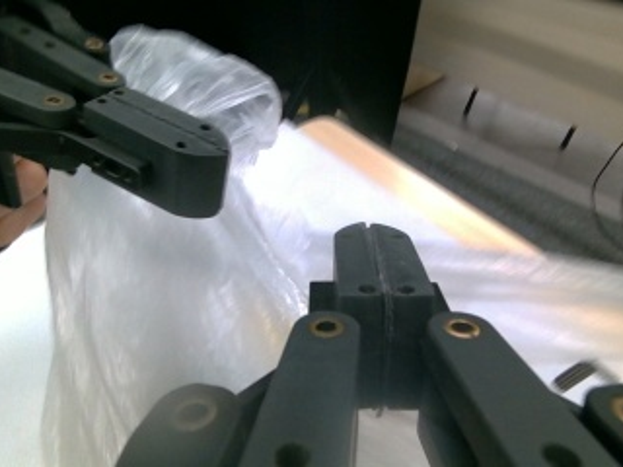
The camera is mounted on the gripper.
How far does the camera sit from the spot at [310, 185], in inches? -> 19.3 inches
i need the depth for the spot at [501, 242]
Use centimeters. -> 43.0 centimeters
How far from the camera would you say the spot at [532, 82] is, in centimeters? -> 136.7 centimeters
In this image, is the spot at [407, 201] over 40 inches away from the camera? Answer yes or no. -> No
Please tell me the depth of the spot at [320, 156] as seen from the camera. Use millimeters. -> 528 millimeters
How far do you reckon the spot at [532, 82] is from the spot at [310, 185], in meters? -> 1.230 meters
